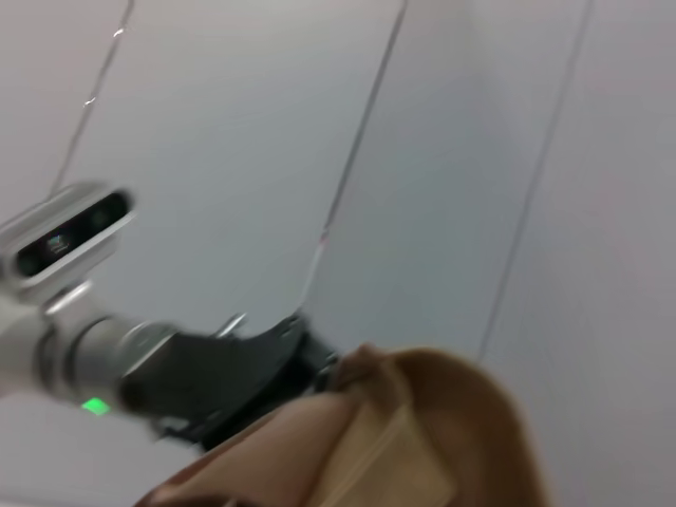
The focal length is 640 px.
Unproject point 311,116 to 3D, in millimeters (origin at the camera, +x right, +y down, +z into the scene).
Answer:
(-54, -219, 1013)

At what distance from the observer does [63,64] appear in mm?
822

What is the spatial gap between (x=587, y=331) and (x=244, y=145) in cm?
56.3

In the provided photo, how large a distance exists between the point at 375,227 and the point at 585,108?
0.339 meters

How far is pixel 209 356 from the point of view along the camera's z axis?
342 millimetres

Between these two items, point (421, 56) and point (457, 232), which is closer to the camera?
point (457, 232)

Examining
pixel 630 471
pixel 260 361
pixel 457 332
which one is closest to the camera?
pixel 260 361

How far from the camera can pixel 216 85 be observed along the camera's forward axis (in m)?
0.927

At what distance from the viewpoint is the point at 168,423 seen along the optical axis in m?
0.337

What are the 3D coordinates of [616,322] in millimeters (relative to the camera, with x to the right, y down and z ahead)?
(253, 63, 601)

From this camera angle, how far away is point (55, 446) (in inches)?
33.26

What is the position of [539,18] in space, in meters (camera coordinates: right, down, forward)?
(0.244, -0.297, 0.811)

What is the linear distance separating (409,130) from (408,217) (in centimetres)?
14.7

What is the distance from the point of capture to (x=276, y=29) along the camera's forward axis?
970 mm

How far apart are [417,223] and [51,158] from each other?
0.482 meters

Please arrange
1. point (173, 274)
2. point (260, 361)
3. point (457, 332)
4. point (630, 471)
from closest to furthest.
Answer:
1. point (260, 361)
2. point (630, 471)
3. point (457, 332)
4. point (173, 274)

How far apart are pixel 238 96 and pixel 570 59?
18.26 inches

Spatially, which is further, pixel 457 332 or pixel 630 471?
pixel 457 332

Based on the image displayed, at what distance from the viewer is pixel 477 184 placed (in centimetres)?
80.3

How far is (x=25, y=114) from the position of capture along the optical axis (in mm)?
803

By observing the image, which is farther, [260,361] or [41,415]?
[41,415]

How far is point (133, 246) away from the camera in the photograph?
2.893 feet

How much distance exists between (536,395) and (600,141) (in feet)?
0.902
